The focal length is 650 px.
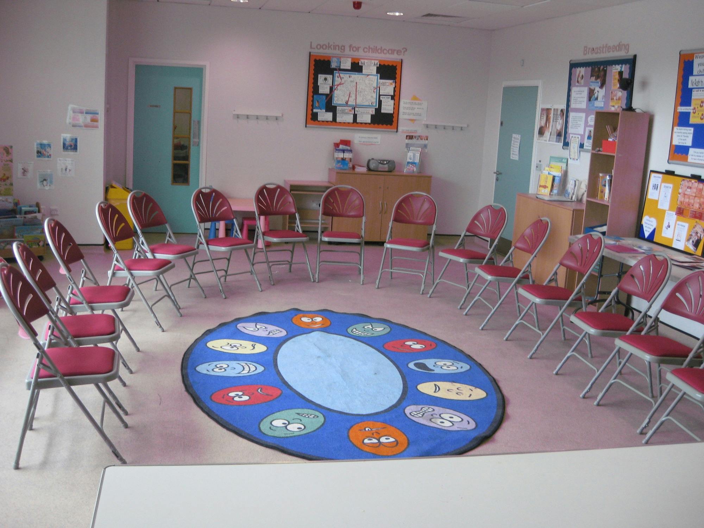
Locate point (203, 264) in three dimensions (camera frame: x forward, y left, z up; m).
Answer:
(7.08, 1.61, 0.00)

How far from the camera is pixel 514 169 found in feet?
27.6

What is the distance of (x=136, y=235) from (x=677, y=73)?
20.3 feet

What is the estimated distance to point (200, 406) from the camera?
3.74 meters

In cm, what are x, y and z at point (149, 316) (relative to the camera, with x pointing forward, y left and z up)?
(529, 165, -43)

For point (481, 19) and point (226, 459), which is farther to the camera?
point (481, 19)

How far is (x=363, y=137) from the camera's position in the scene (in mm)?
8859

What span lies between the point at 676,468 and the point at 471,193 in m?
8.18

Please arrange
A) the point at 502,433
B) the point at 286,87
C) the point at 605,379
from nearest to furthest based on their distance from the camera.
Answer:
the point at 502,433, the point at 605,379, the point at 286,87

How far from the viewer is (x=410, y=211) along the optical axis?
22.6 feet

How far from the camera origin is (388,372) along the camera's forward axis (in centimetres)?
441

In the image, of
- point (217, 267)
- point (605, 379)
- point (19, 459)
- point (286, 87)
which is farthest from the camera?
point (286, 87)

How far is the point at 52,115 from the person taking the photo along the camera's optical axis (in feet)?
23.4

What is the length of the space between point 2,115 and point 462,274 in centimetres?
533

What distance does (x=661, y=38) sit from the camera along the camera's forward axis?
5699 mm

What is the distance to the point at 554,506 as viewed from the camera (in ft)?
4.03

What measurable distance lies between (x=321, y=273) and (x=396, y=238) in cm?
89

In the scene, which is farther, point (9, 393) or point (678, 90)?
point (678, 90)

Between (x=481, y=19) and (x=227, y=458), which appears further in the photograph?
(x=481, y=19)

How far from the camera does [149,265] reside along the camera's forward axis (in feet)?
16.5

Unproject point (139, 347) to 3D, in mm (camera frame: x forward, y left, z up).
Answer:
(4613, 1510, -592)

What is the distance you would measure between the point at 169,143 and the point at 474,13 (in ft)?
13.5

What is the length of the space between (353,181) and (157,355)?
448 cm
